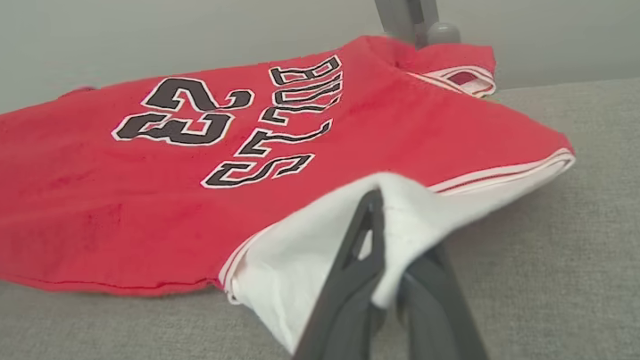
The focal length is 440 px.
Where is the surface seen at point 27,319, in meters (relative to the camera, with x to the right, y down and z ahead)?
(-0.171, 0.082, 0.286)

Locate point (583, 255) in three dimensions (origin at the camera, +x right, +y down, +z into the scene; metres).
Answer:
(0.113, 0.033, 0.176)

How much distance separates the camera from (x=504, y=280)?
0.183 m

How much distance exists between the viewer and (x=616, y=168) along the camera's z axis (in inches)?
7.77

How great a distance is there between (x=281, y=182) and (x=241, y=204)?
0.022m

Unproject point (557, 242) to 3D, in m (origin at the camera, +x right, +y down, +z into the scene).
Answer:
(0.105, 0.028, 0.184)

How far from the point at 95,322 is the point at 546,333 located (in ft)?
0.757

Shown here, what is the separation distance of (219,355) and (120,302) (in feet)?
0.262

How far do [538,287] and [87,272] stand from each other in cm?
22.3

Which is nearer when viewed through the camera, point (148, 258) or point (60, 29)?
point (148, 258)

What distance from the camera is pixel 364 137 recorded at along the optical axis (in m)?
0.238

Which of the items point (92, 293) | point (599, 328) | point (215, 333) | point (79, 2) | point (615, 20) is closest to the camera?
point (599, 328)

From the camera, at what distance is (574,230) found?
0.605 ft

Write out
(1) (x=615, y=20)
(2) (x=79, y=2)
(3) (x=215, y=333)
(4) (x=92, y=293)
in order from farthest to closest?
1. (2) (x=79, y=2)
2. (1) (x=615, y=20)
3. (4) (x=92, y=293)
4. (3) (x=215, y=333)

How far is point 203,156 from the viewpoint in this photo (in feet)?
0.881

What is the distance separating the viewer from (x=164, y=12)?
0.545m

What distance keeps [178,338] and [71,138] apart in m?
0.157

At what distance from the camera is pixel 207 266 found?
8.98 inches

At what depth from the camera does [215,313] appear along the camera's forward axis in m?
0.231

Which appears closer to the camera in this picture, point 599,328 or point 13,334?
point 599,328

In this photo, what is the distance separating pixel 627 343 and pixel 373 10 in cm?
42.0

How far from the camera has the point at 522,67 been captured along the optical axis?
471 millimetres

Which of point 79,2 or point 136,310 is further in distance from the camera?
point 79,2
